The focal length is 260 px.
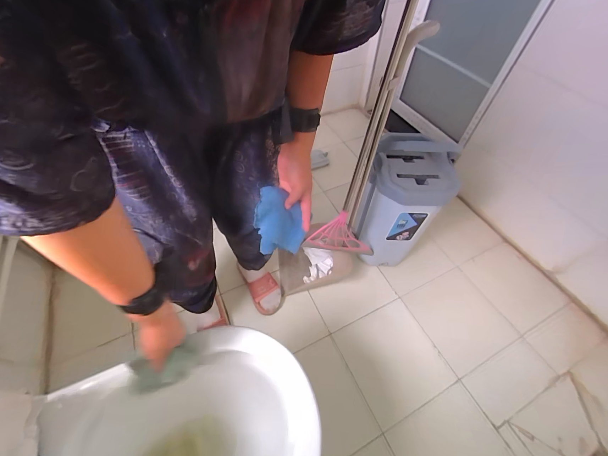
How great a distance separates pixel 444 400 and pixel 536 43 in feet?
3.809

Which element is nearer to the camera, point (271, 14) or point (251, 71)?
point (271, 14)

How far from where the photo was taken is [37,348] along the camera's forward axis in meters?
0.830

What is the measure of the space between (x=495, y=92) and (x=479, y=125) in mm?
121

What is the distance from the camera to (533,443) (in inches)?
28.33

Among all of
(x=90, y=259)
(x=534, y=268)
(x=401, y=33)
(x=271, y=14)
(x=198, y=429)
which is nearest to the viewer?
(x=271, y=14)

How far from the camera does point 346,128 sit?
5.507 ft

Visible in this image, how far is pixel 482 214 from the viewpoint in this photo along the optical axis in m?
1.117

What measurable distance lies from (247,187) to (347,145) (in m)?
1.191

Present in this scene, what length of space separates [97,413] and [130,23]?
0.608 meters

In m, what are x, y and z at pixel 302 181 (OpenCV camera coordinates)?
(-0.003, -0.085, 0.485)

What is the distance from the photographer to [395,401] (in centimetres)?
79.6

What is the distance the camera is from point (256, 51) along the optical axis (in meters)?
0.216

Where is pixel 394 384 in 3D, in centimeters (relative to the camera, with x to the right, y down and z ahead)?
(28.7, 49.8, 83.5)

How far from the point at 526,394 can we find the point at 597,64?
984 mm

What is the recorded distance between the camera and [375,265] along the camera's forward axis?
100.8cm

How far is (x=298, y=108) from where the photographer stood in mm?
425

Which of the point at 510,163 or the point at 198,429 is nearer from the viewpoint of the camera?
the point at 198,429

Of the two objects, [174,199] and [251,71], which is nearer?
[251,71]

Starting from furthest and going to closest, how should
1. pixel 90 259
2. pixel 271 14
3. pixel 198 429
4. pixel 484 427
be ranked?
pixel 484 427 > pixel 198 429 > pixel 90 259 > pixel 271 14

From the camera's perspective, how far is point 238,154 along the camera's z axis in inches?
21.54

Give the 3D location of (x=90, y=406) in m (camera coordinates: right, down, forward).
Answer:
(-0.381, 0.318, 0.469)

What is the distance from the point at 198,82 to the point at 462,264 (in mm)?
1126
